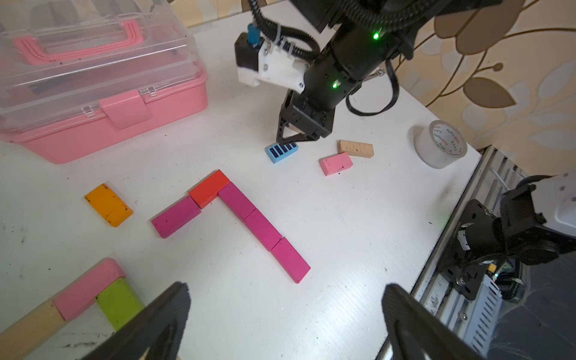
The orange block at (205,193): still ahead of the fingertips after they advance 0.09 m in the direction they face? Yep
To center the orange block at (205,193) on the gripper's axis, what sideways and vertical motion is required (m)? Left 0.13 m / down 0.07 m
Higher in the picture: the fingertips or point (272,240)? Point (272,240)
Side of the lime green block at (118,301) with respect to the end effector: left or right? Left
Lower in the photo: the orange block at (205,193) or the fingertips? The fingertips
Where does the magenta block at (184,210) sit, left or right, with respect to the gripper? Left
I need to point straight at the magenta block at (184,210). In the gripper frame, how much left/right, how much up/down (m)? Left 0.15 m / down 0.08 m
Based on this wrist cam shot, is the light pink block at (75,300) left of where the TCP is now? Yep
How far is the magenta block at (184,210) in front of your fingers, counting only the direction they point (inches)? 7 in
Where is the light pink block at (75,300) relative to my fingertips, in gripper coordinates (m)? Left 0.24 m / down 0.13 m / forward 0.08 m
